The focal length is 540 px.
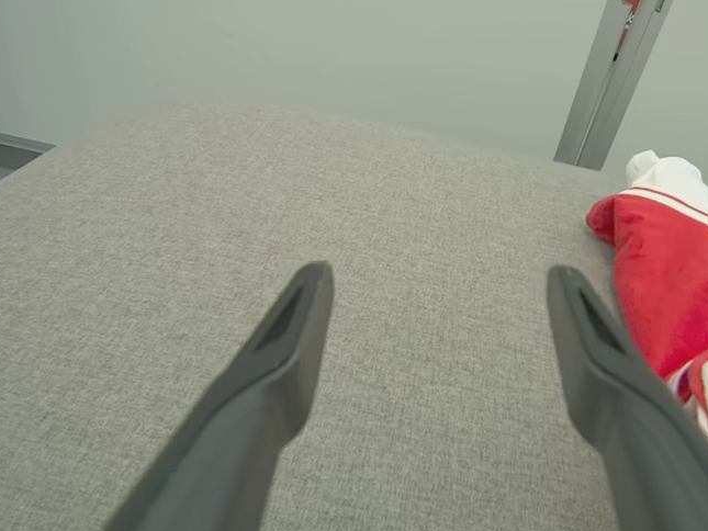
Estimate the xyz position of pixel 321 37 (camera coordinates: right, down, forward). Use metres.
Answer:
(-0.043, -0.310, 0.731)

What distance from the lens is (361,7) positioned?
0.696m

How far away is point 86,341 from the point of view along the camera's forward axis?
0.776ft

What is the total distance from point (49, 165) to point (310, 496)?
0.294 meters

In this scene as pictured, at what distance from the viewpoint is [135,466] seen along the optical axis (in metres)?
0.195

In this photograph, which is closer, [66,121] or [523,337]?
[523,337]

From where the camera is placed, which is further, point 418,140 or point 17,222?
point 418,140

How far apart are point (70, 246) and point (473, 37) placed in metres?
0.571

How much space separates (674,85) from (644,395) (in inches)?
29.04

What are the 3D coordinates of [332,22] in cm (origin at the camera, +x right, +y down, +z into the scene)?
(-2.8, -32.6, 71.7)

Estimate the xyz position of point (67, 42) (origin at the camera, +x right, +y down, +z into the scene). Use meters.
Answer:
(-0.418, -0.329, 0.827)

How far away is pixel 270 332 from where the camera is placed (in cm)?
8.9

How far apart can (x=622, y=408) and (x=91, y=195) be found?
1.060 feet

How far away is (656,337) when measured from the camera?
23.4cm

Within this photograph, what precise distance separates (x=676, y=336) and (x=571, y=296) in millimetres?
183

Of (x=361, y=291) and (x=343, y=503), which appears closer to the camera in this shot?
(x=343, y=503)

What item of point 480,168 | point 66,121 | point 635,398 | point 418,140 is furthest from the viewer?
point 66,121

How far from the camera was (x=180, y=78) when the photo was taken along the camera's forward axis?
0.815 metres

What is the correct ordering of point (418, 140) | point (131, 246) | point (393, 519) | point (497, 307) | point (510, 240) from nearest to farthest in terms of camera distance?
point (393, 519) < point (497, 307) < point (131, 246) < point (510, 240) < point (418, 140)

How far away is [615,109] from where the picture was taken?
0.685 meters

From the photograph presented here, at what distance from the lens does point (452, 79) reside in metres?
0.718

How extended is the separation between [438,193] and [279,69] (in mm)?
502

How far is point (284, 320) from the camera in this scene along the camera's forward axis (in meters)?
0.093
